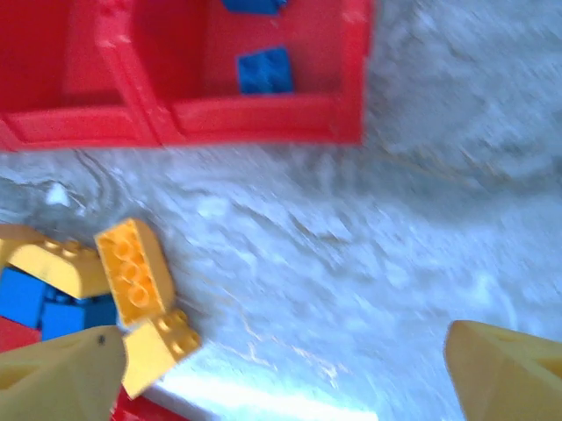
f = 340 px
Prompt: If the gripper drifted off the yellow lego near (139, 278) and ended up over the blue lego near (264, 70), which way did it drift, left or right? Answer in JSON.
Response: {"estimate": "right"}

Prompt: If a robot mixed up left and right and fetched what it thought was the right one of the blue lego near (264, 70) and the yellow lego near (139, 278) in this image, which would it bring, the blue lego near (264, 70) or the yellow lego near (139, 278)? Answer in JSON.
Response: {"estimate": "the yellow lego"}

